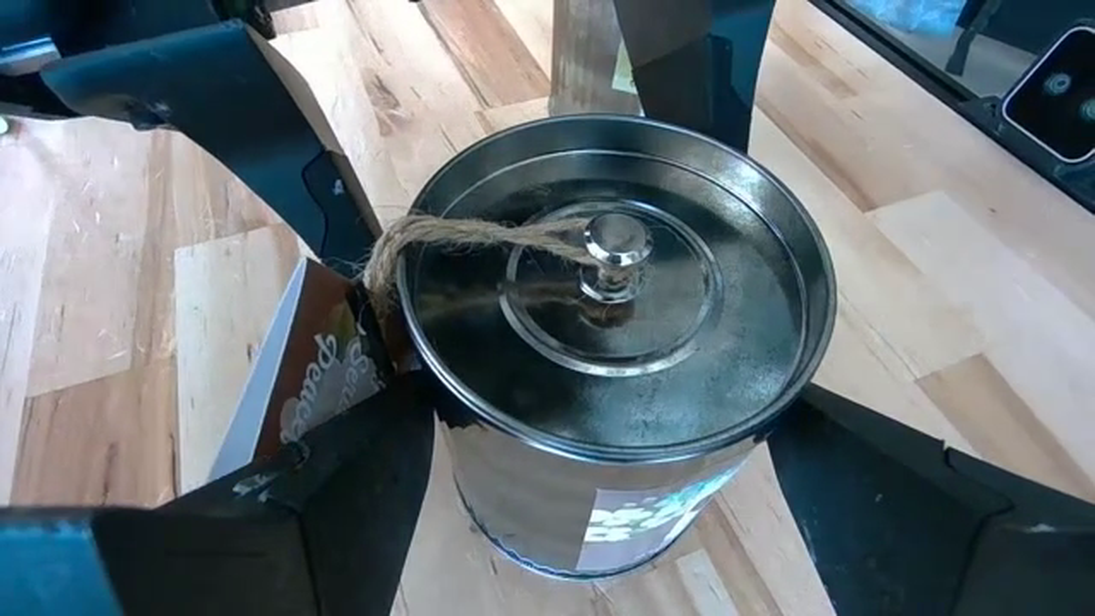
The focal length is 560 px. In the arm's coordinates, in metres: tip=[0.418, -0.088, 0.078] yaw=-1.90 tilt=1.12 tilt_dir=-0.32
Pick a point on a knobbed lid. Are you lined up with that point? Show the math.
Knobbed lid: pixel (616, 291)
Where the gripper would land if lowered vertically: (602, 409)
Offset right in the picture ≈ 0.002 m
Offset up in the picture ≈ 0.007 m
Picture right, in the arm's axes = (cos(yaw), sin(yaw)) = (cos(-1.90), sin(-1.90)) = (-0.323, -0.946)
Picture up, in the arm's axes = (-sin(yaw), cos(yaw)) = (0.946, -0.323)
Move = offset right · picture right + offset up · picture up = 0.002 · (-0.323, -0.946) + 0.007 · (0.946, -0.323) = (0.006, -0.004) m
Target = tip + move = (0.418, -0.088) + (0.006, -0.004) = (0.424, -0.092) m
Distance to move = √(0.006² + (-0.004)²) = 0.007 m
Lined up (within 0.02 m)? 0.007 < 0.02, so yes
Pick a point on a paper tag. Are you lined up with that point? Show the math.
Paper tag: pixel (317, 377)
Where the gripper would land if lowered vertically: (602, 409)
Offset right in the picture ≈ -0.047 m
Offset up in the picture ≈ -0.008 m (measured in the arm's xy plane; from this camera angle, the point appears above the landing spot)
Picture right, in the arm's axes = (cos(yaw), sin(yaw)) = (cos(-1.90), sin(-1.90)) = (-0.323, -0.946)
Picture up, in the arm's axes = (-sin(yaw), cos(yaw)) = (0.946, -0.323)
Move = offset right · picture right + offset up · picture up = -0.047 · (-0.323, -0.946) + (-0.008) · (0.946, -0.323) = (0.008, 0.047) m
Target = tip + move = (0.418, -0.088) + (0.008, 0.047) = (0.426, -0.041) m
Distance to move = √(0.008² + 0.047²) = 0.048 m
Lined up (within 0.02 m)? 0.048 ≥ 0.02, so no
